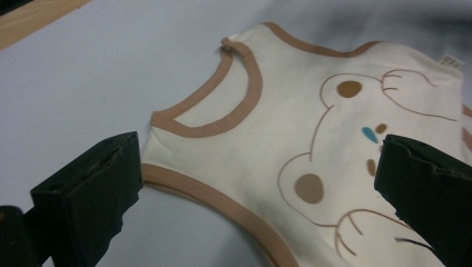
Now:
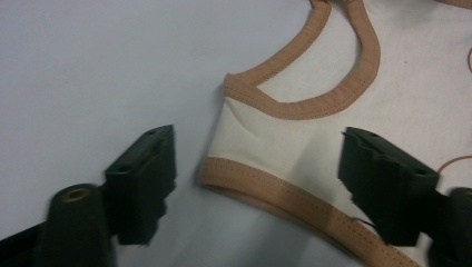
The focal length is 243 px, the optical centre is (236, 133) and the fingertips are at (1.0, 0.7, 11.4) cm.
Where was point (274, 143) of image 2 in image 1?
[180, 153]
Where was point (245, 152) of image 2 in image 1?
[160, 159]
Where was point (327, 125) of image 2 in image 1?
[218, 139]
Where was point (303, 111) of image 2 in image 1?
[203, 132]
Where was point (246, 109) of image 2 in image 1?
[164, 133]
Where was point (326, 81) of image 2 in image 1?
[223, 111]
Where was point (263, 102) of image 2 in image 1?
[176, 128]
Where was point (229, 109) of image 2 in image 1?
[153, 133]
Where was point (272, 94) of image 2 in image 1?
[184, 122]
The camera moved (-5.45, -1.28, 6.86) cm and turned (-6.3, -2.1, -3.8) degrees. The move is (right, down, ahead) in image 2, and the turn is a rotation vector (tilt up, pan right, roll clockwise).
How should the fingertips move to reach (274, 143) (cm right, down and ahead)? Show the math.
Same point in image 1: (180, 153)
Lens distortion: small
With the camera's turn undone = (180, 153) rotated by (6.3, 2.1, 3.8) degrees = (189, 123)
Parallax in x = 189 - 274 = -85 px
Pixels from centre = 189 - 236 = -47 px
Depth = (focal length * move right - pixels from centre * move ahead) / parallax = (243 * (-5.45) - (-47) * 6.86) / (-85) = (-1324.35 - (-322.42)) / (-85) = -1001.93 / (-85) = 11.8 cm
Right of the camera = (x - centre x) * depth / focal length = (274 - 236) * 11.8 / 243 = 1.8 cm
Down from the camera = (y - centre y) * depth / focal length = (143 - 133) * 11.8 / 243 = 0.5 cm
From the fingertips = (right, down, depth) - fingertips = (1.8, 0.5, 11.8) - (1.0, 0.7, 11.4) = (0.8, -0.2, 0.4) cm
Between the fingers? yes
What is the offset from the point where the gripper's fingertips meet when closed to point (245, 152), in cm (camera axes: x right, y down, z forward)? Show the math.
Same point in image 1: (160, 159)
Lens distortion: small
With the camera's turn undone = (160, 159) rotated by (6.3, 2.1, 3.8) degrees = (169, 127)
Parallax in x = 169 - 245 = -76 px
Pixels from centre = 169 - 236 = -67 px
Depth = (focal length * move right - pixels from centre * move ahead) / parallax = (243 * (-5.45) - (-67) * 6.86) / (-76) = (-1324.35 - (-459.62)) / (-76) = -864.73 / (-76) = 11.4 cm
Right of the camera = (x - centre x) * depth / focal length = (245 - 236) * 11.4 / 243 = 0.4 cm
Down from the camera = (y - centre y) * depth / focal length = (152 - 133) * 11.4 / 243 = 0.9 cm
From the fingertips = (right, down, depth) - fingertips = (0.4, 0.9, 11.4) - (1.0, 0.7, 11.4) = (-0.6, 0.2, 0.0) cm
Between the fingers? yes
